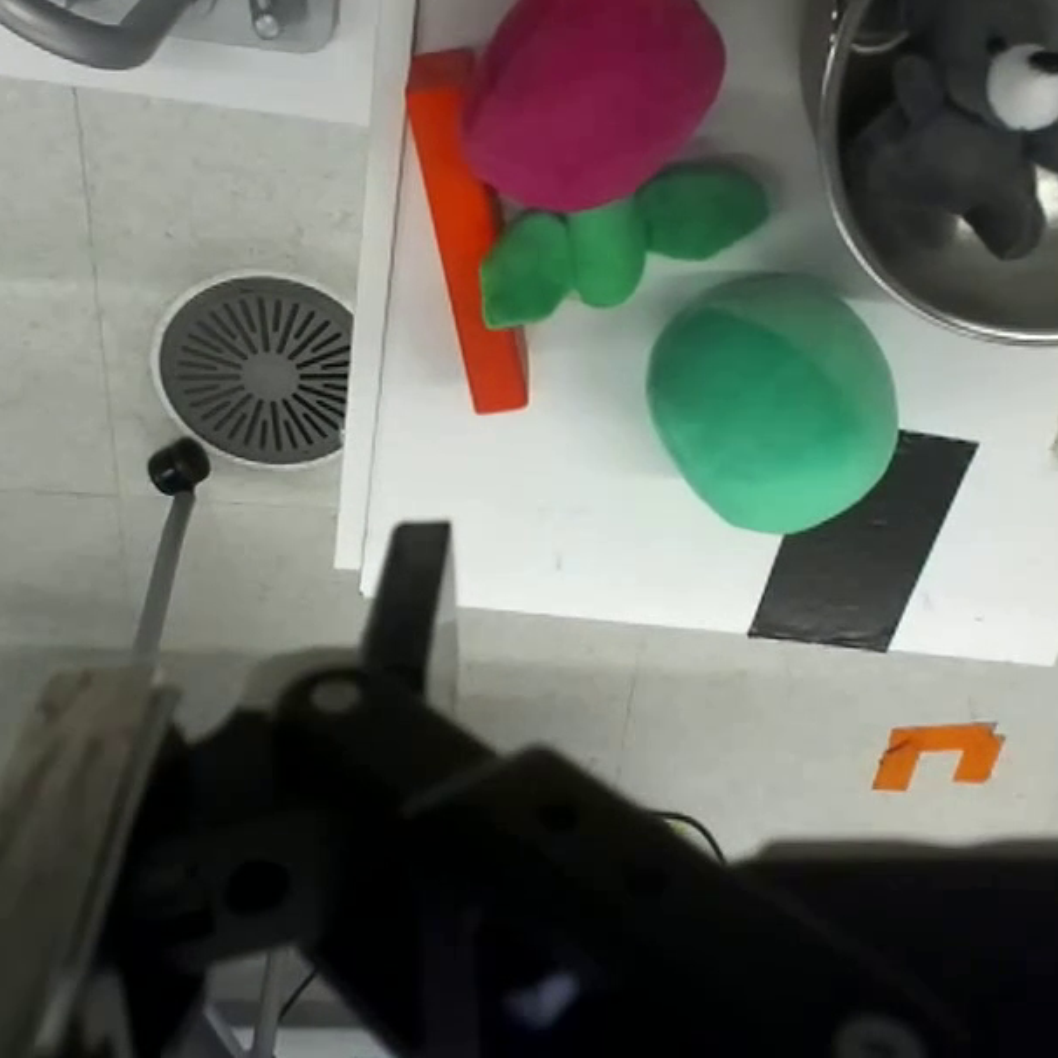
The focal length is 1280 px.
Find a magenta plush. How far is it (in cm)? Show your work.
Position in the image: (599, 74)
Edge pixels: (509, 13), (690, 136)
Size in pixels = sqrt((690 - 509)^2 + (136 - 13)^2) = 219 px
True size: about 4.9 cm
Distance from the camera = focal length * true size / size in pixels = 1280 * 4.9 / 219 = 28.6 cm
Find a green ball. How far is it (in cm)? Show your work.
Position in the image: (769, 370)
Edge pixels: (703, 295), (846, 508)
Size in pixels = sqrt((846 - 703)^2 + (508 - 295)^2) = 257 px
True size: about 6.6 cm
Distance from the camera = focal length * true size / size in pixels = 1280 * 6.6 / 257 = 32.9 cm
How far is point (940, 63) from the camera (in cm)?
29.8
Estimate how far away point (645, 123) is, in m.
0.281
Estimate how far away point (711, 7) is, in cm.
30.8
